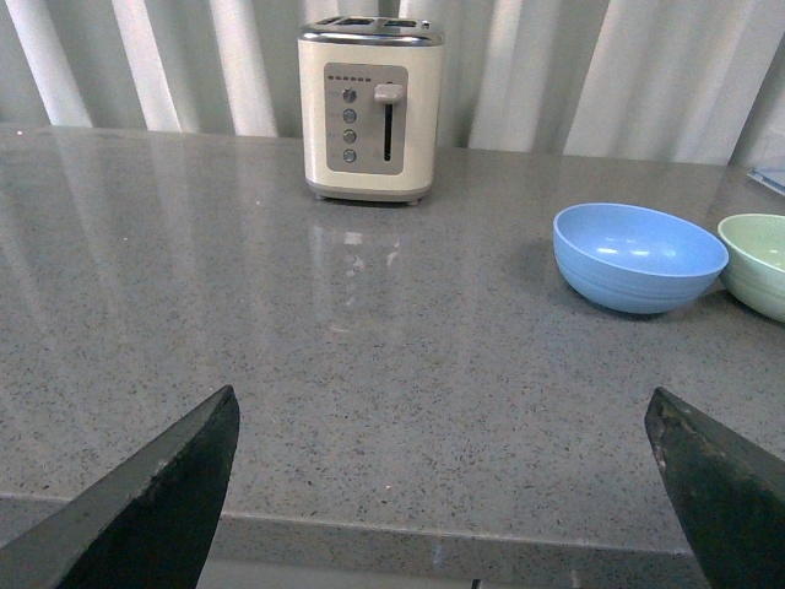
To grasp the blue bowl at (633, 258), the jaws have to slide right.
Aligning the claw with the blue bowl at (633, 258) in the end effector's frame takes 21.7 centimeters to the right and 12.3 centimeters down.
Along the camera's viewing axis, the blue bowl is 45.5 centimeters out.
